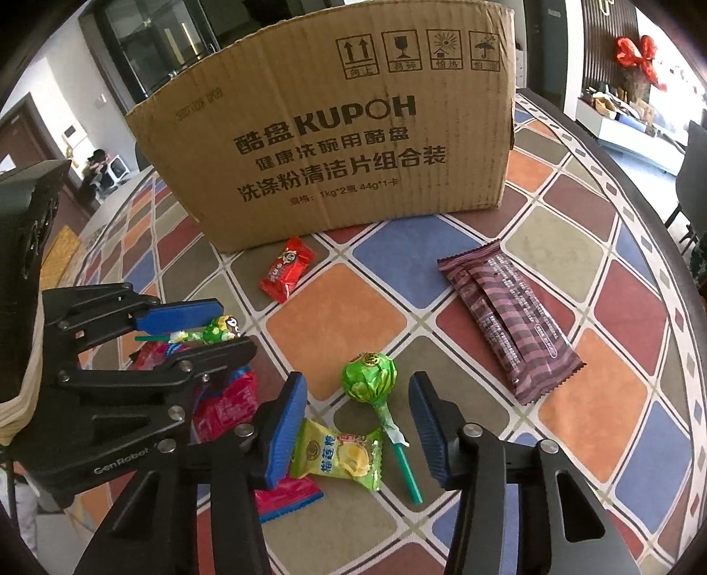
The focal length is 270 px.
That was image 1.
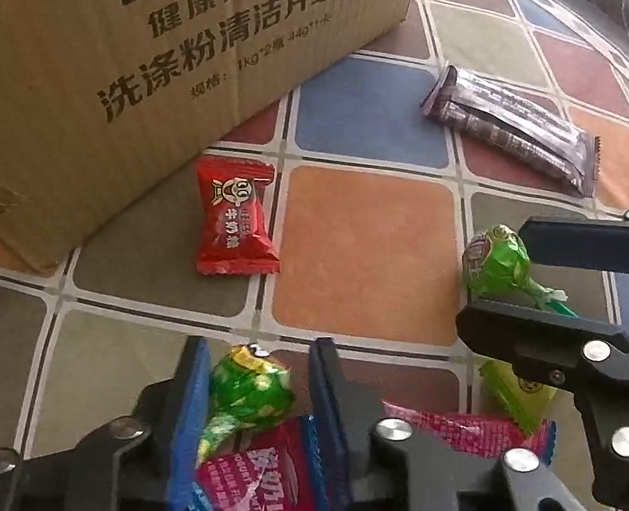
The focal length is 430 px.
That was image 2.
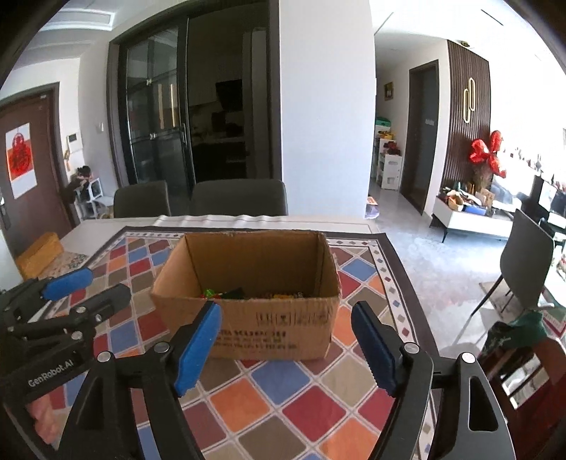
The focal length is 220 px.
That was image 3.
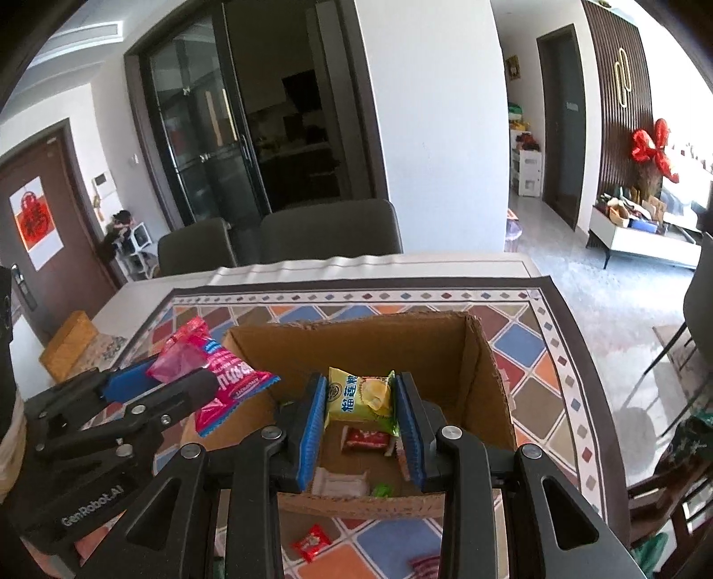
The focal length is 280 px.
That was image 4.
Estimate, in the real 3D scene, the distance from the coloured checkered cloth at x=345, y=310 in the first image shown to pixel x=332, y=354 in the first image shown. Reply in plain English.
The straight-line distance between the coloured checkered cloth at x=345, y=310 in the first image shown and pixel x=332, y=354 in the first image shown is 0.028 m.

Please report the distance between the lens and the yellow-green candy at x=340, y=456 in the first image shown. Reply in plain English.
The yellow-green candy at x=340, y=456 in the first image shown is at a depth of 0.104 m.

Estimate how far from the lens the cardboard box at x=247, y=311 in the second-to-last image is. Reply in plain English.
Relative to the camera, the cardboard box at x=247, y=311 in the second-to-last image sits at a depth of 0.228 m.

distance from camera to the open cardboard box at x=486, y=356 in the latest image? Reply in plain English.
The z-distance from the camera to the open cardboard box at x=486, y=356 in the latest image is 0.189 m.

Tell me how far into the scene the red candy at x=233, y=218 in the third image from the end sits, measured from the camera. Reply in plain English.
Relative to the camera, the red candy at x=233, y=218 in the third image from the end sits at a depth of 0.143 m.

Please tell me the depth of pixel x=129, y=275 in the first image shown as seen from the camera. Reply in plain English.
The z-distance from the camera to pixel x=129, y=275 in the first image shown is 0.262 m.

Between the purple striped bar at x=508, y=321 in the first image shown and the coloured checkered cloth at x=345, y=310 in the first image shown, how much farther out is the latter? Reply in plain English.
Relative to the purple striped bar at x=508, y=321 in the first image shown, the coloured checkered cloth at x=345, y=310 in the first image shown is further back by 0.037 m.

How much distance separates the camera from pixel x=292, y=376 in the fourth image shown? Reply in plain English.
Seen from the camera, pixel x=292, y=376 in the fourth image shown lies at a depth of 0.285 m.

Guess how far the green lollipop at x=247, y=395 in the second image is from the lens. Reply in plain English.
The estimated depth of the green lollipop at x=247, y=395 in the second image from the camera is 0.107 m.

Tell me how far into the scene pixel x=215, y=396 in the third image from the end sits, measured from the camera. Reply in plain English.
Measured from the camera, pixel x=215, y=396 in the third image from the end is 0.110 m away.

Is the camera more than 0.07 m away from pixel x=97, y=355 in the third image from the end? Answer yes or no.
yes

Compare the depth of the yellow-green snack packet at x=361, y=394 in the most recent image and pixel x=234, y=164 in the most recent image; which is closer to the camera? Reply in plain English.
Between pixel x=234, y=164 in the most recent image and the yellow-green snack packet at x=361, y=394 in the most recent image, the nearer to the camera turns out to be the yellow-green snack packet at x=361, y=394 in the most recent image.

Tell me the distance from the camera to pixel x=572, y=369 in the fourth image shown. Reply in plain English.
The scene depth at pixel x=572, y=369 in the fourth image shown is 0.297 m.

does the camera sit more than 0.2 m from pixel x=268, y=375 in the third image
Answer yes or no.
yes

